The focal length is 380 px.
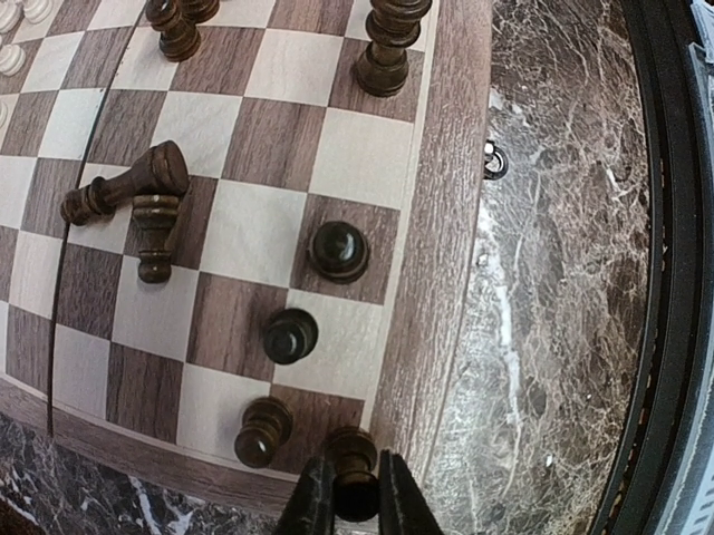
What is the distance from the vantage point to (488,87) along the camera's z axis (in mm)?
122

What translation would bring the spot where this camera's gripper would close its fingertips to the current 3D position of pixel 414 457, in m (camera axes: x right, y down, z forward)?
(0.020, 0.009, 0.024)

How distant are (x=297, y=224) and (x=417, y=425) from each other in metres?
0.075

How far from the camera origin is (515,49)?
148 millimetres

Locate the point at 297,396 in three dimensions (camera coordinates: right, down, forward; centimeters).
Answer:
(-1.6, 4.0, 11.6)

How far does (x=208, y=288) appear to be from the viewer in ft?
0.382

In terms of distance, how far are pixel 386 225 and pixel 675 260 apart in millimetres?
157

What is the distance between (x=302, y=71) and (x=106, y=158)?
0.256ft

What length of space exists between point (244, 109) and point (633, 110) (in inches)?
7.37

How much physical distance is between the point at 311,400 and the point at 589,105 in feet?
0.587

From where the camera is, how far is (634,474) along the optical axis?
0.140 meters

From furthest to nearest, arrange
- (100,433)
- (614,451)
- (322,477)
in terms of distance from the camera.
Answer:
1. (614,451)
2. (100,433)
3. (322,477)

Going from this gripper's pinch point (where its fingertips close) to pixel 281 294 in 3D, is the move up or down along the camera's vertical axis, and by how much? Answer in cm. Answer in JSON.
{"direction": "up", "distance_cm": 4.6}

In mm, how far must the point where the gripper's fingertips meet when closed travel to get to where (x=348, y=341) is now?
40

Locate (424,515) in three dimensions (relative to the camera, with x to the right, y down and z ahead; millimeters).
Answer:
(15, 47, 61)

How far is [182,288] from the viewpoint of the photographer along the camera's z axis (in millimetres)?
116

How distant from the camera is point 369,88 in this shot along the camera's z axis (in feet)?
0.387

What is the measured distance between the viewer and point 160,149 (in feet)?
0.336

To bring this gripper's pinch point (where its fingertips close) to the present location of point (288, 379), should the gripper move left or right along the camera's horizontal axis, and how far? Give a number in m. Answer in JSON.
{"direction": "left", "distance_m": 0.021}

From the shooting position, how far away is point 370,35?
92 millimetres

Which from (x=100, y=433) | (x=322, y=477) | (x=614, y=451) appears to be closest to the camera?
(x=322, y=477)

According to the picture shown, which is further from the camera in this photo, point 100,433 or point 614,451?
point 614,451

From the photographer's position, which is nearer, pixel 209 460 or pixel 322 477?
pixel 322 477

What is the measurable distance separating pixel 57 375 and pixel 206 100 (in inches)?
4.61

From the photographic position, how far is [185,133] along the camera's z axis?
4.66 inches

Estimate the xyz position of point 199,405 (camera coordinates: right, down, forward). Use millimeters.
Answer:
(-49, 45, 115)

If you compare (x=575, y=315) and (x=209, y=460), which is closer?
(x=209, y=460)
